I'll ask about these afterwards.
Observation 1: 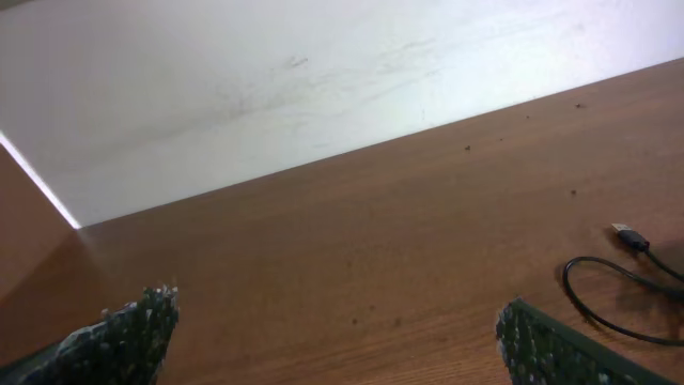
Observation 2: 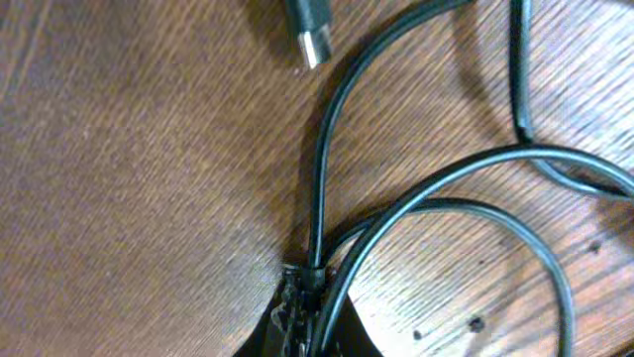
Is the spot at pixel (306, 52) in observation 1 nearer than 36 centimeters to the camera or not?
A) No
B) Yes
A

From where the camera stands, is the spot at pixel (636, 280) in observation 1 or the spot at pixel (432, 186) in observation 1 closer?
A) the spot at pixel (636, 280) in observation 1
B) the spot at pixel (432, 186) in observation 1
A

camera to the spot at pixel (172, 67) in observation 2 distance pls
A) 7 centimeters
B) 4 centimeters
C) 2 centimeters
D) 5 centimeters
A

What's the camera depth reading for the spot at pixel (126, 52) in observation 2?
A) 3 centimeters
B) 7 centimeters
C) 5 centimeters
B

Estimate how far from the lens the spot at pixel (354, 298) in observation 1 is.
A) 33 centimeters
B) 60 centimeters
A

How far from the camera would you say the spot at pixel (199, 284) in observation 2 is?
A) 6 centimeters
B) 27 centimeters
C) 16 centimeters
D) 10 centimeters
D

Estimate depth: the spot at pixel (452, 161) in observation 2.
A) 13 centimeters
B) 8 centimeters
B

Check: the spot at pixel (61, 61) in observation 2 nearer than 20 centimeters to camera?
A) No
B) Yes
B

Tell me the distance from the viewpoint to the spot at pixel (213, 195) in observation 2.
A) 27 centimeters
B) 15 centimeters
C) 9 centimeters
C

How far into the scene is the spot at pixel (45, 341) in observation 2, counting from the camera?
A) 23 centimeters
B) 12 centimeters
B

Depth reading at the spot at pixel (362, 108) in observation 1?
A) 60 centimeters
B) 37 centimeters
A

